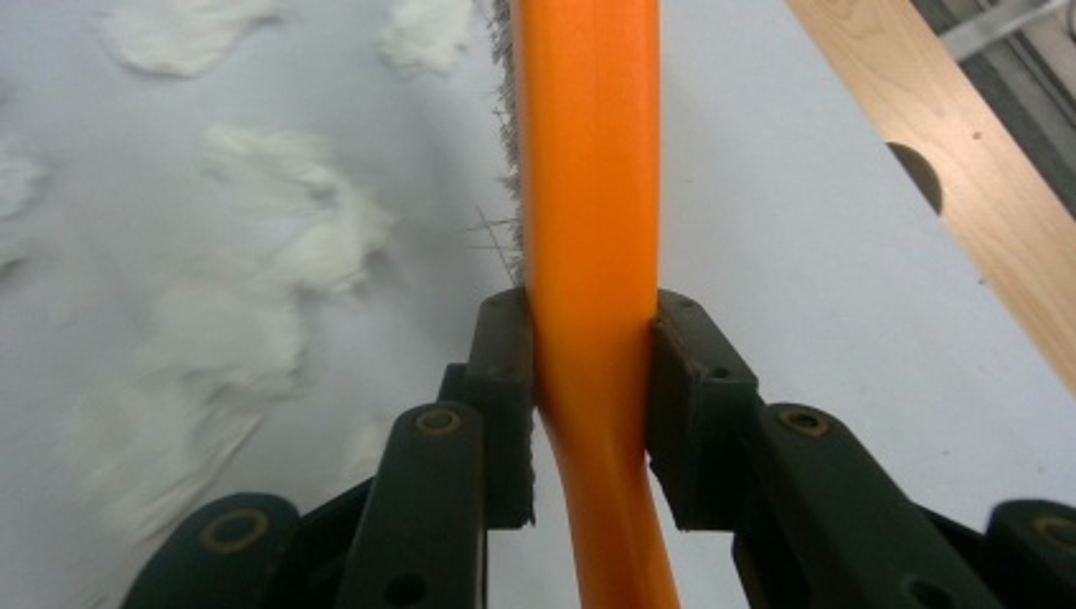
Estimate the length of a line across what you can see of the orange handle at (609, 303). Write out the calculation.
Physical size ≈ 2.1 cm
Edges: (532, 306), (656, 302)
Apparent size = sqrt((656 - 532)^2 + (306 - 302)^2) = 124 px
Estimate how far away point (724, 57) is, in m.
0.245
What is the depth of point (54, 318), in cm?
17.1
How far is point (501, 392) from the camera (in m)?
0.075
